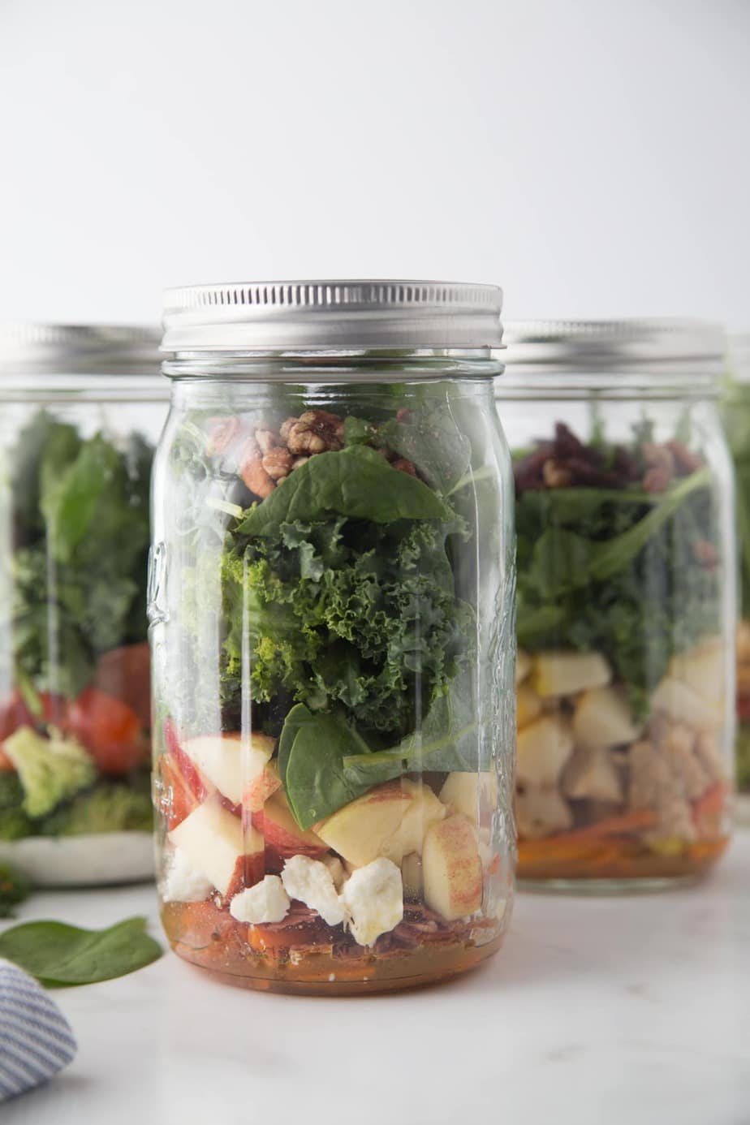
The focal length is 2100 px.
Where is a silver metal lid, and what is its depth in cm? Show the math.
Position in the image: (330, 317)
Edges: (165, 317), (499, 314)
Apparent size = √((499 - 165)² + (317 - 314)²) = 334 px
Real size ≈ 8.4 cm
Distance from the camera = focal length × real size / apparent size = 2100 × 8.4 / 334 = 52.8 cm
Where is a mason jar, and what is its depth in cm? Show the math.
Position in the image: (334, 635)
Edges: (334, 282), (334, 990)
Apparent size = 990 - 282 = 708 px
Real size ≈ 18.1 cm
Distance from the camera = focal length × real size / apparent size = 2100 × 18.1 / 708 = 53.7 cm
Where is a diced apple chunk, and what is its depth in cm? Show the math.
Position in the image: (452, 868)
Edges: (450, 816), (454, 918)
Apparent size = √((454 - 450)² + (918 - 816)²) = 102 px
Real size ≈ 2.6 cm
Distance from the camera = focal length × real size / apparent size = 2100 × 2.6 / 102 = 53.5 cm
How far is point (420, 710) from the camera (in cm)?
53.4
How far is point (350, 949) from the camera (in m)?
0.53
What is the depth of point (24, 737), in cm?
62.5
